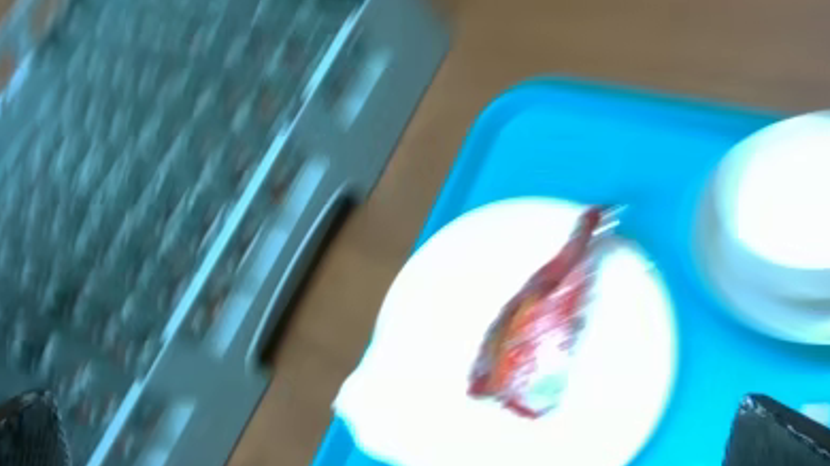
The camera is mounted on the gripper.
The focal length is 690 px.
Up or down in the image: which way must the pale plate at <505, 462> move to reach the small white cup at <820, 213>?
up
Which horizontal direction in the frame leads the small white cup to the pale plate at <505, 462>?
left
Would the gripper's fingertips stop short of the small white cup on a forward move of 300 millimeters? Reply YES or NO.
NO.
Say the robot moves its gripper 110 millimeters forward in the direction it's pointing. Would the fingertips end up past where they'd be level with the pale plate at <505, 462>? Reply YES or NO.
NO.
